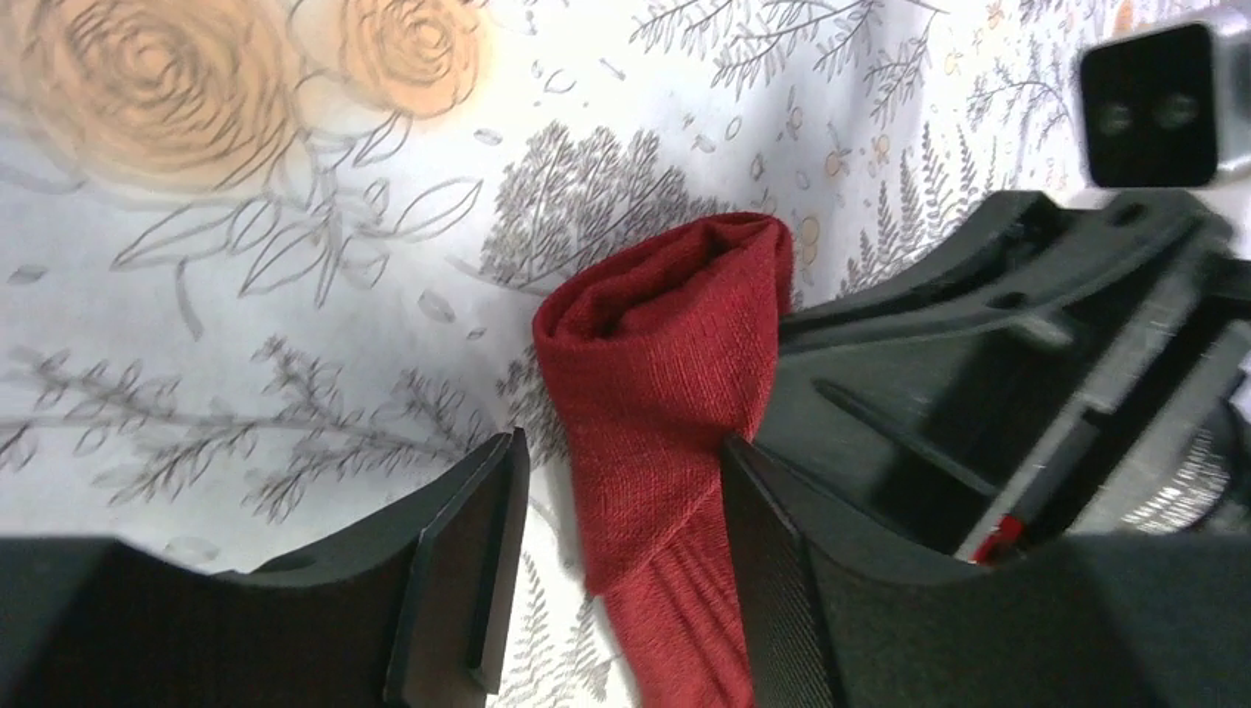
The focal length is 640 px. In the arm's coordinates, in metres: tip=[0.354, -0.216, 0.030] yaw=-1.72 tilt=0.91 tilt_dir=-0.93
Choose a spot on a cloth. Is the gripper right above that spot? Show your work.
Cloth: at (658, 325)
Where the gripper would land: (619, 440)
Error right in the picture ≈ 0.004 m
Error up in the picture ≈ 0.029 m
Picture right, in the arm's axes = (cos(yaw), sin(yaw)) = (cos(-1.72), sin(-1.72)) = (-0.149, -0.989)
Picture up, in the arm's axes = (-sin(yaw), cos(yaw)) = (0.989, -0.149)
Move = error right · picture right + error up · picture up = 0.004 · (-0.149, -0.989) + 0.029 · (0.989, -0.149) = (0.028, -0.008) m
New position = tip + move = (0.354, -0.216) + (0.028, -0.008) = (0.382, -0.224) m
Length of the move = √(0.028² + (-0.008)²) = 0.029 m
Lined up (within 0.02 m)? 0.029 ≥ 0.02, so no
